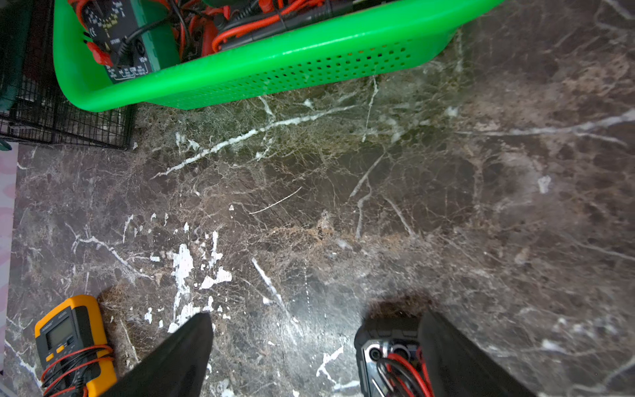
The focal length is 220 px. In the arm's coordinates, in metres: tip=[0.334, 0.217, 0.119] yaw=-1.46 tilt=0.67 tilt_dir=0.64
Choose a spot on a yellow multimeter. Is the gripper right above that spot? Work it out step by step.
Yellow multimeter: at (73, 350)
Going straight down, the gripper lands at: (361, 274)
Error right in the picture ≈ -0.360 m
Error up in the picture ≈ -0.112 m
Picture right, in the arm's axes = (cos(yaw), sin(yaw)) = (cos(-1.46), sin(-1.46)) = (0.111, -0.994)
Picture up, in the arm's axes = (-sin(yaw), cos(yaw)) = (0.994, 0.111)
Move = error right · picture right + error up · picture up = -0.360 · (0.111, -0.994) + (-0.112) · (0.994, 0.111) = (-0.151, 0.345) m
Target = tip + move = (0.334, 0.217) + (-0.151, 0.345) = (0.183, 0.562) m
Distance to move = √((-0.151)² + 0.345²) = 0.377 m
Lined up (within 0.02 m)? 0.377 ≥ 0.02, so no
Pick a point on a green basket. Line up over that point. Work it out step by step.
Green basket: at (389, 37)
Going straight down, the gripper lands at: (361, 274)
Error right in the picture ≈ 0.032 m
Error up in the picture ≈ 0.118 m
Picture right, in the arm's axes = (cos(yaw), sin(yaw)) = (cos(-1.46), sin(-1.46)) = (0.111, -0.994)
Picture up, in the arm's axes = (-sin(yaw), cos(yaw)) = (0.994, 0.111)
Move = error right · picture right + error up · picture up = 0.032 · (0.111, -0.994) + 0.118 · (0.994, 0.111) = (0.121, -0.019) m
Target = tip + move = (0.334, 0.217) + (0.121, -0.019) = (0.455, 0.198) m
Distance to move = √(0.121² + (-0.019)²) = 0.122 m
Already lined up (within 0.02 m)? 0.122 ≥ 0.02, so no
